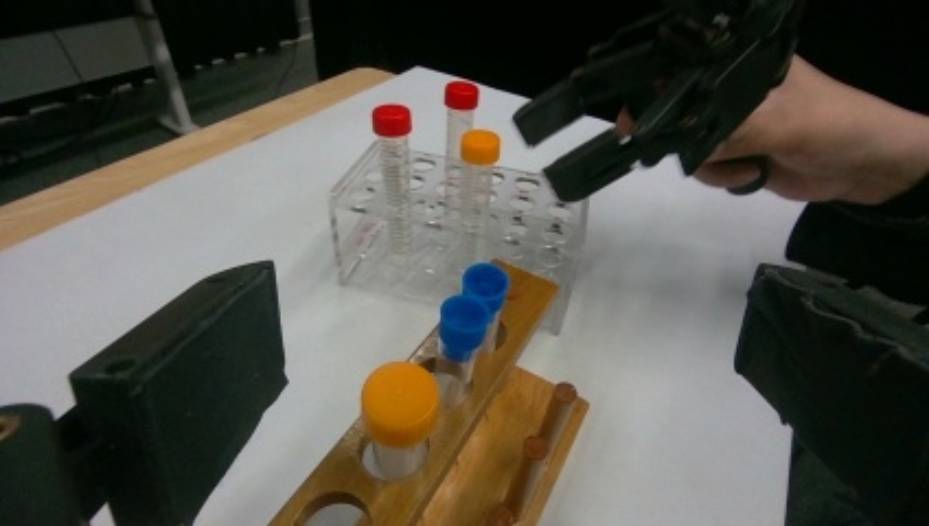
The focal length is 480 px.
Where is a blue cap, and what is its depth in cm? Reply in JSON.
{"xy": [463, 312], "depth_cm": 15.5}
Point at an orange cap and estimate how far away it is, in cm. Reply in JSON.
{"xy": [402, 389], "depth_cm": 12.7}
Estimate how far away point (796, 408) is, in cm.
7.6
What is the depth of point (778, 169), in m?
0.27
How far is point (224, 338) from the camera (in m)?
0.07
